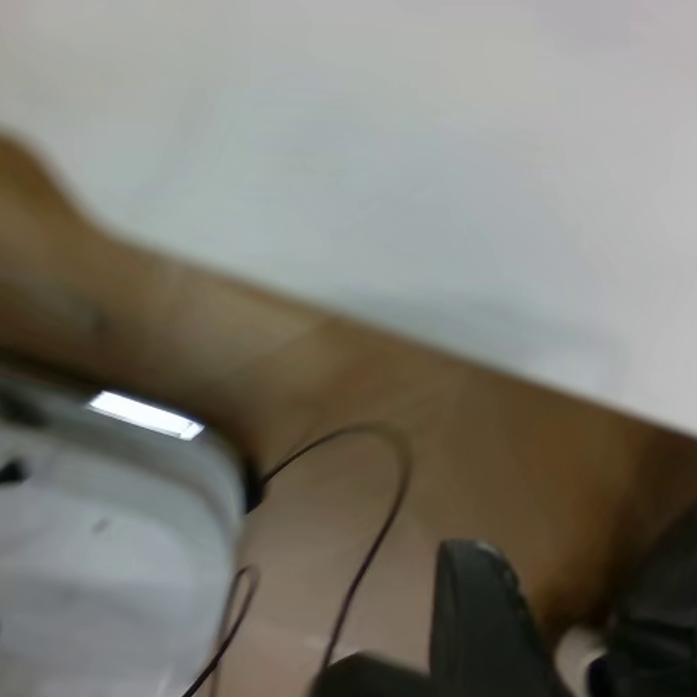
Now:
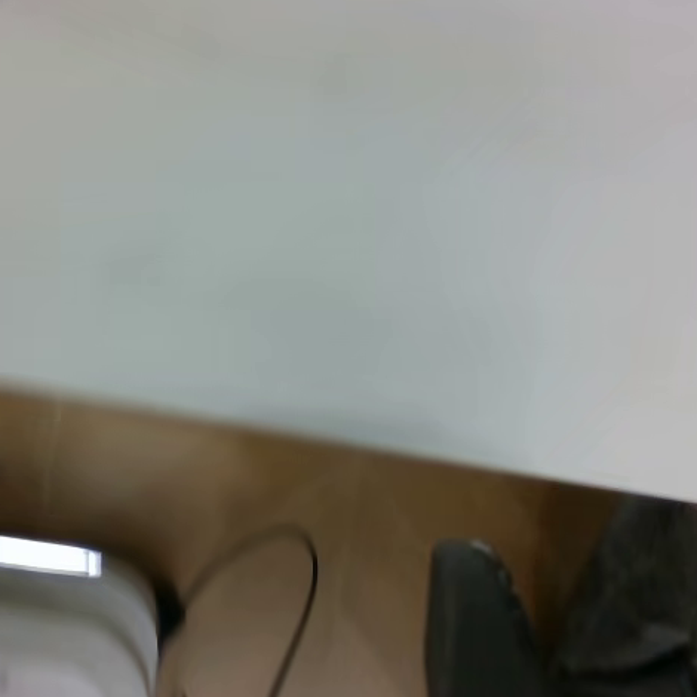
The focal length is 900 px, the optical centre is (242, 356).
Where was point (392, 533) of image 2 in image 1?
[483, 450]
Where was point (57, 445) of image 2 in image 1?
[166, 311]
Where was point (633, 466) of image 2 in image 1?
out of view
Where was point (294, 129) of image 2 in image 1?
[509, 24]
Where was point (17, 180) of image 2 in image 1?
[208, 42]
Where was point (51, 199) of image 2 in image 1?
[239, 68]
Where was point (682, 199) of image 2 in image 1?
out of view
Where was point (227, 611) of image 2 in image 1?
[307, 497]
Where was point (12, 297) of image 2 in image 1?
[186, 165]
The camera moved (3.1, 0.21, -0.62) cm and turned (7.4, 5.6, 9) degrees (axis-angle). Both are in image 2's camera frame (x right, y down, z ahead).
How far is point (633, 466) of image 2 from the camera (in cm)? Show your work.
Same point in image 1: out of view, so can't triangulate
Estimated depth ~ 42.4 cm
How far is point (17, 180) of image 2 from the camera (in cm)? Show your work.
Same point in image 1: (208, 42)
Lens distortion: small
Corrected for the turn = (208, 42) rotated by (-7.4, -5.6, -9) degrees = (84, 180)
Shift in x = 84 - 17 = 67 px
Pixels from centre = 84 - 242 = -158 px
Depth = (focal length * move right - pixels from centre * move ahead) / shift = (900 * 3.1 - (-158) * (-0.62)) / 67 = (2790 - 97.96) / 67 = 2692.04 / 67 = 40.2 cm
